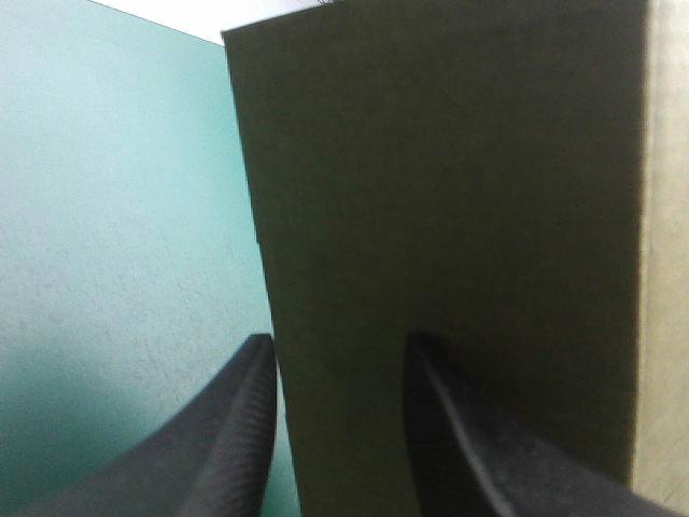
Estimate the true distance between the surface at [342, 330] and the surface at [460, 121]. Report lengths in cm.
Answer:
Approximately 6.0 centimeters.
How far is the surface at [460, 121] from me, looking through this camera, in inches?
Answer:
3.8 inches or so.
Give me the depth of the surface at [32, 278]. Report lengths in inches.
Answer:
15.0 inches or so.
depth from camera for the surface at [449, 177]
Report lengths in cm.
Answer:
Roughly 10.1 centimeters.
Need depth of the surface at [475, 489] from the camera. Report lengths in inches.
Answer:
Looks like 2.6 inches.
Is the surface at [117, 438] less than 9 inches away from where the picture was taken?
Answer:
Nope.
